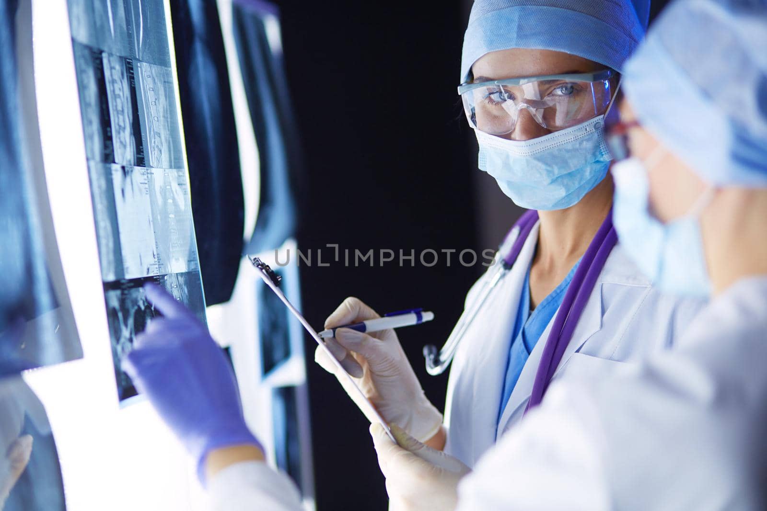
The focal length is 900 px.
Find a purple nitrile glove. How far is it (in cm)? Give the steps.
Location: (187, 379)
Edges: (144, 287), (221, 447)
Apparent size = √((221 − 144)² + (447 − 287)²) = 178 px
Physical size ≈ 15.3 cm
Depth = focal length × physical size ÷ apparent size = 900 × 15.3 ÷ 178 = 77.4 cm
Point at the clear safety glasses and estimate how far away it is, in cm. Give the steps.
Location: (538, 99)
Edges: (464, 107), (613, 92)
Apparent size = √((613 − 464)² + (107 − 92)²) = 150 px
Physical size ≈ 16.7 cm
Depth = focal length × physical size ÷ apparent size = 900 × 16.7 ÷ 150 = 100.2 cm
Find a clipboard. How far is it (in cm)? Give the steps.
Location: (340, 369)
Edges: (251, 256), (395, 442)
Apparent size = √((395 − 251)² + (442 − 256)²) = 235 px
Physical size ≈ 23.8 cm
Depth = focal length × physical size ÷ apparent size = 900 × 23.8 ÷ 235 = 91.1 cm
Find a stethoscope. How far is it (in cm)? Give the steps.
Location: (563, 315)
Edges: (433, 375), (613, 232)
Apparent size = √((613 − 433)² + (375 − 232)²) = 230 px
Physical size ≈ 25.3 cm
Depth = focal length × physical size ÷ apparent size = 900 × 25.3 ÷ 230 = 99.0 cm
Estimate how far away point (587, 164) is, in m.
1.01
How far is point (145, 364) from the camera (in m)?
0.78
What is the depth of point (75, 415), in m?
0.81
